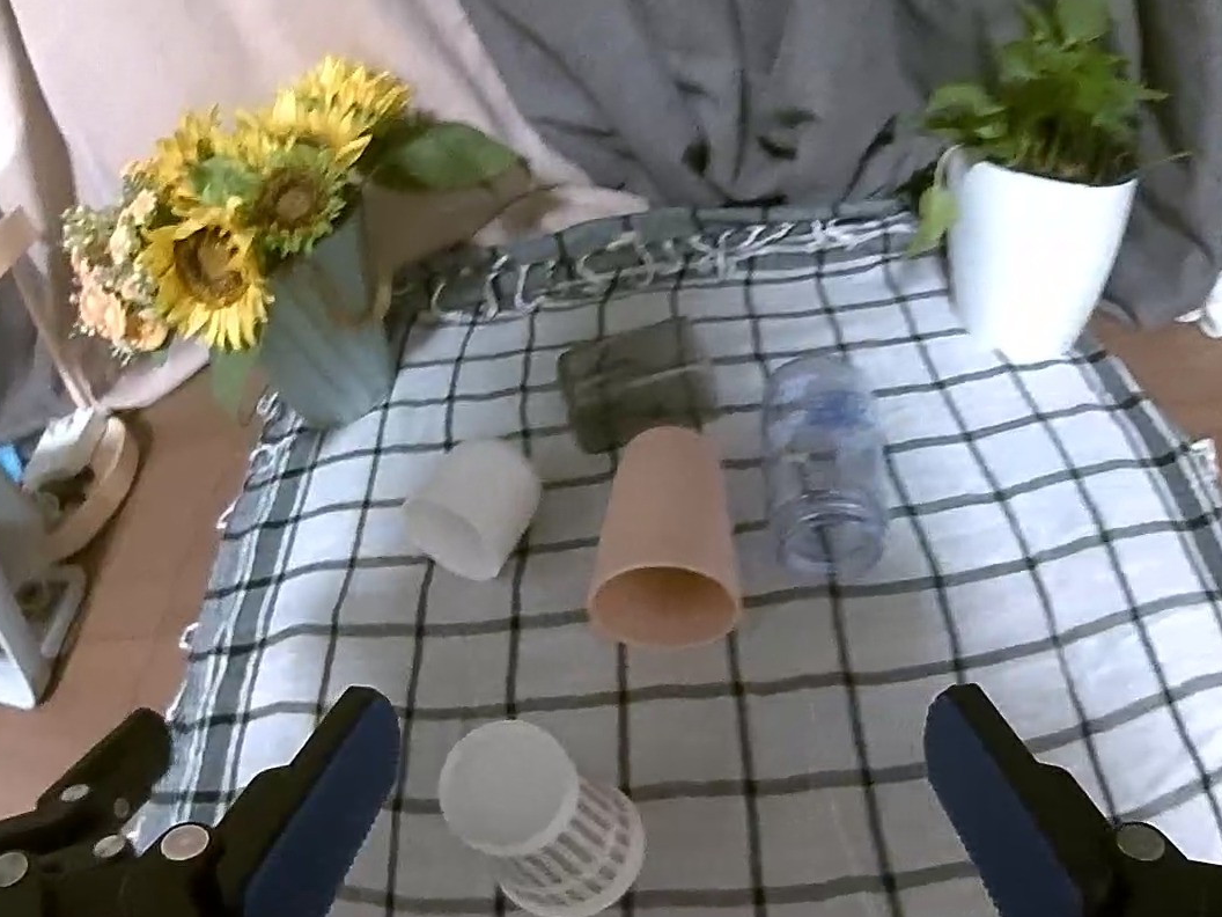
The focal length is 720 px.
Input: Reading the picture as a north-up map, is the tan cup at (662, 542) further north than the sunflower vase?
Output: no
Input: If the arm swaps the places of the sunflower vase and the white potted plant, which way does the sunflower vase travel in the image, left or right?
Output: right
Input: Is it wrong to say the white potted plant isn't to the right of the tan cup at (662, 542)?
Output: yes
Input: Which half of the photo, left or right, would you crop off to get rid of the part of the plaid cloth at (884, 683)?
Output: right
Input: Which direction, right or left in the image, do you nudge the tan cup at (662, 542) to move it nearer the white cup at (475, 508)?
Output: left
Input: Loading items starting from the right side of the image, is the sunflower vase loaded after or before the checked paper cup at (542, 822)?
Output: after
